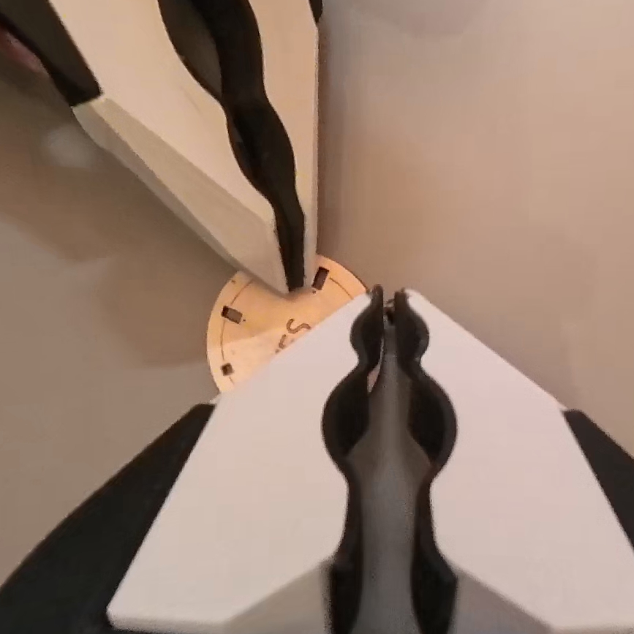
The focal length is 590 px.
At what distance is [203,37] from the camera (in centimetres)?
15.5

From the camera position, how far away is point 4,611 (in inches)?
2.68

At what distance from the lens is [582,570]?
0.06m

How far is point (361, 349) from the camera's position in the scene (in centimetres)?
11.5

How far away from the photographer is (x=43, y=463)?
0.653ft

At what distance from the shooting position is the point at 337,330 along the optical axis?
0.377 feet

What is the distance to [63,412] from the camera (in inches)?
7.77

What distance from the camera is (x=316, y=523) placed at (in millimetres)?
74

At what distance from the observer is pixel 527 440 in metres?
0.08
